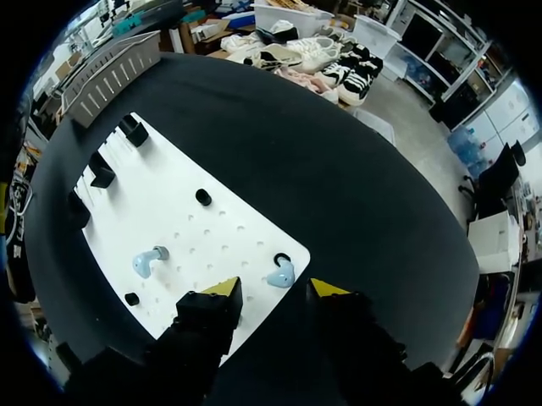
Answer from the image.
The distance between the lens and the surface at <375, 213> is 16 cm.
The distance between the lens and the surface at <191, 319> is 7 cm.
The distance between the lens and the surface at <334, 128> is 18 cm.
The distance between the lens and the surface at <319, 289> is 10 cm.
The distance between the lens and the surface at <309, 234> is 15 cm.
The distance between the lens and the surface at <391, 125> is 124 cm.
